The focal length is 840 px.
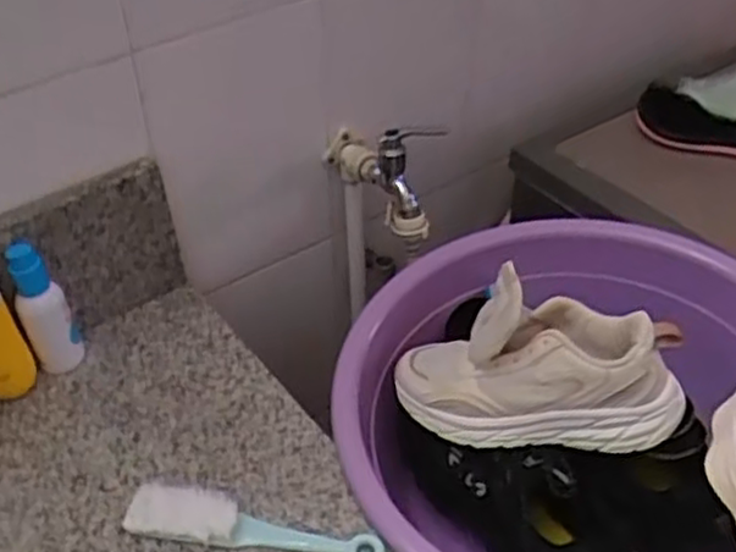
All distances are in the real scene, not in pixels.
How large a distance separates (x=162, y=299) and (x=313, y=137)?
37.0cm

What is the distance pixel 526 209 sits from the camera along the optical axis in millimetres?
1111

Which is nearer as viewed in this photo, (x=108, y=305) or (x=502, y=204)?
(x=108, y=305)

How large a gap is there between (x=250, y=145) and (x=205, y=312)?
29.5 centimetres

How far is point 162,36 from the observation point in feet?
2.501

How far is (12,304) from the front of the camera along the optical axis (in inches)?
29.68

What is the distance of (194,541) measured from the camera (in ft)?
2.158

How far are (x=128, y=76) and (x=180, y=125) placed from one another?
0.446 feet

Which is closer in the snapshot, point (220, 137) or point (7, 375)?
point (7, 375)

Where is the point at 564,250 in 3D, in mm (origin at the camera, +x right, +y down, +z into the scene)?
(199, -25, 866)

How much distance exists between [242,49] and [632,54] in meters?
0.603

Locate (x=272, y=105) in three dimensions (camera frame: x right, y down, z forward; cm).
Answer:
(-11.5, -20.6, 101.3)

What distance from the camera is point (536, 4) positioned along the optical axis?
43.66 inches

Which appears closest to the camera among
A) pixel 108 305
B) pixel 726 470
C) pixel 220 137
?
pixel 726 470

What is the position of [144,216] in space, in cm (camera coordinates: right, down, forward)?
(-22.0, -5.8, 81.7)

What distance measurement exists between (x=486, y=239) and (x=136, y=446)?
0.402m

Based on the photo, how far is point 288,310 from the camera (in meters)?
1.059

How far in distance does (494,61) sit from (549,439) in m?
0.620

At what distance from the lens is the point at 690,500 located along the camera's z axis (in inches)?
29.07

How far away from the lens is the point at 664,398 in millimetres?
717

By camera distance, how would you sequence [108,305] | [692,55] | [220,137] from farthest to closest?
[692,55]
[220,137]
[108,305]

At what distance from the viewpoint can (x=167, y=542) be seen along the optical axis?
0.661 m

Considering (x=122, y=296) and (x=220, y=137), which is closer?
(x=122, y=296)
